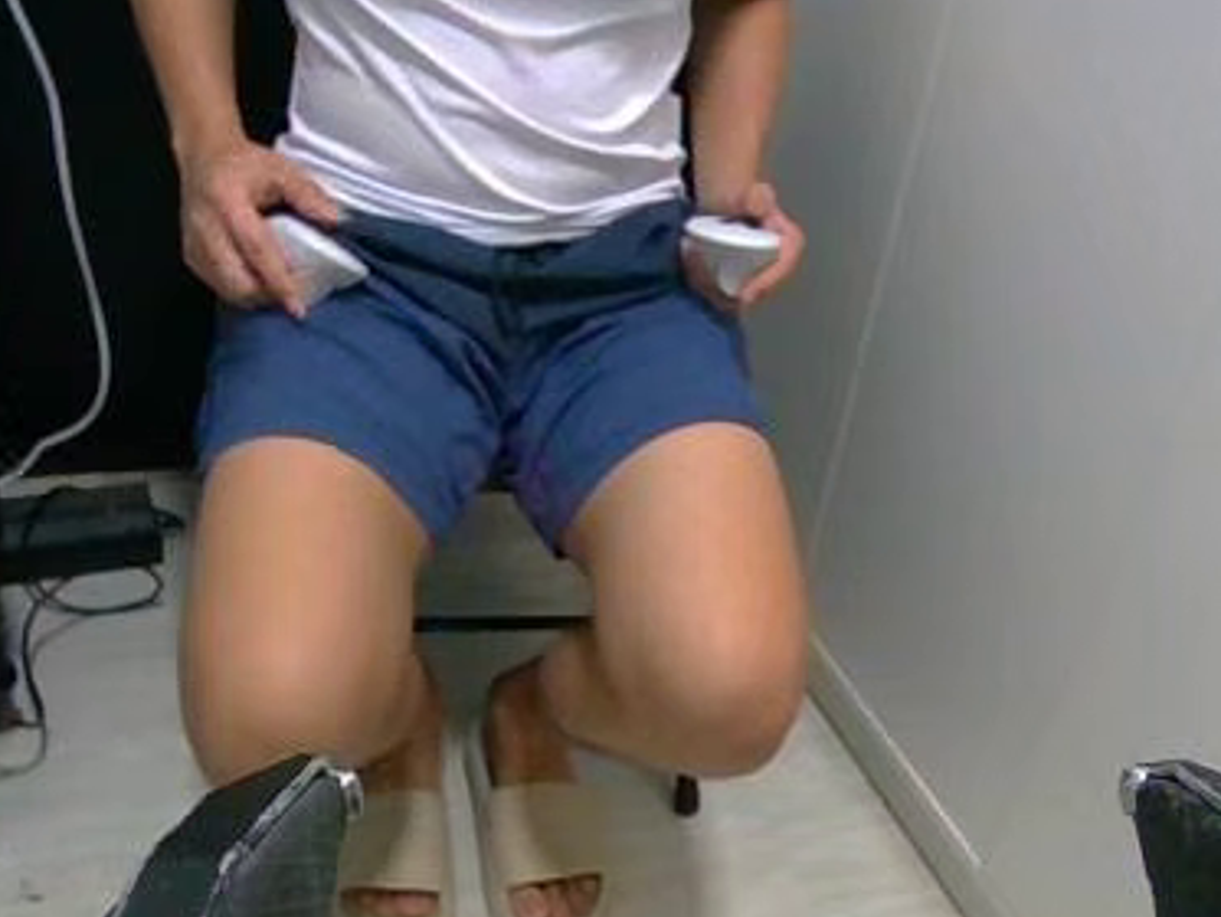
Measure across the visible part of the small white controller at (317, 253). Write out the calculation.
Physical size ≈ 5.1 cm
Endpoints: (298, 216), (336, 288)
Size in the image = √((336 − 298)² + (288 − 216)²) = 81 px
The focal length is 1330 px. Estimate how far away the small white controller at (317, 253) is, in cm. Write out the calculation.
Distance from the camera = focal length × physical size / size in the image = 1330 × 5.1 / 81 = 83.7 cm
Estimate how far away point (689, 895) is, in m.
1.194
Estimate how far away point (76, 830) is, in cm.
115.3
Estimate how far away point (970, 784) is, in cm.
117.1
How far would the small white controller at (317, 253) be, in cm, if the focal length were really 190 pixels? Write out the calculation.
Distance from the camera = focal length × physical size / size in the image = 190 × 5.1 / 81 = 12.0 cm
